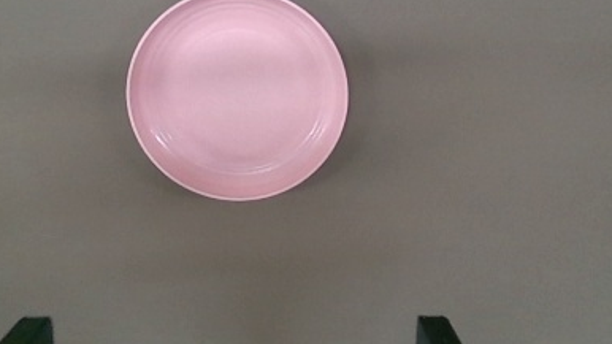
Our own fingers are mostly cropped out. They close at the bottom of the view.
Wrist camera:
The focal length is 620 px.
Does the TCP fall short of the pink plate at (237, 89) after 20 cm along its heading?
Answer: Yes.
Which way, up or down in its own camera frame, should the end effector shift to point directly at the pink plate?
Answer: Up.
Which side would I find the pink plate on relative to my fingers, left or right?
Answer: Left.
